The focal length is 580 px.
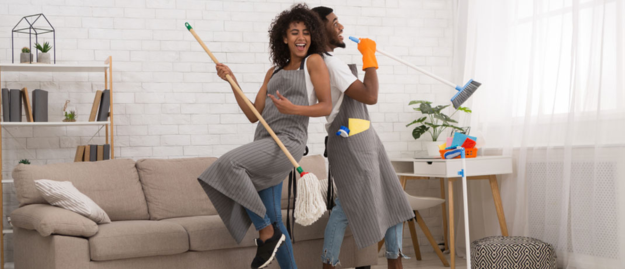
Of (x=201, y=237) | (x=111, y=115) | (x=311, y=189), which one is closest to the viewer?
(x=311, y=189)

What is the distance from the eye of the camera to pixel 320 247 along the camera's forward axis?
3.45 metres

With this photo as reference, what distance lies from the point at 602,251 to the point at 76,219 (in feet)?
9.19

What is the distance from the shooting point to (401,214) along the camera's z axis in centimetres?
285

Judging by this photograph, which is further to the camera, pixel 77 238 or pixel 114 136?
pixel 114 136

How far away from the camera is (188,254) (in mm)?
3123

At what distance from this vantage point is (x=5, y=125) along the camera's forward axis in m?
3.71

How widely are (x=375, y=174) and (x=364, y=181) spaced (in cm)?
8

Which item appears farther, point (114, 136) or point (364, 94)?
point (114, 136)

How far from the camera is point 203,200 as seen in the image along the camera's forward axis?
144 inches

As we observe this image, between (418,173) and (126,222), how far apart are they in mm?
1952

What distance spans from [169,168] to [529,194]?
2310mm

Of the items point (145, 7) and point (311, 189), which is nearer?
point (311, 189)

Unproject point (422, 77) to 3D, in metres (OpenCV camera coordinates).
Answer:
(0.90, -0.47, 4.76)

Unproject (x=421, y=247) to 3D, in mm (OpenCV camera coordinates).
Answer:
(868, 901, 4676)

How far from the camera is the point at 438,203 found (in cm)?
405

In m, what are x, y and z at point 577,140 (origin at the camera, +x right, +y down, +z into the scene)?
(1.54, 0.03, 3.40)

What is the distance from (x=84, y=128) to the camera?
13.1ft

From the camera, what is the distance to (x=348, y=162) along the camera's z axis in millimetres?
2775

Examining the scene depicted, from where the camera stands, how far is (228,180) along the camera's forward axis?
8.03 feet

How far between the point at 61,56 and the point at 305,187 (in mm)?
2328

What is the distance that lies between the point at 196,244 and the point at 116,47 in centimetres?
167

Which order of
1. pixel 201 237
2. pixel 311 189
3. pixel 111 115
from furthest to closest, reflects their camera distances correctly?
pixel 111 115 → pixel 201 237 → pixel 311 189
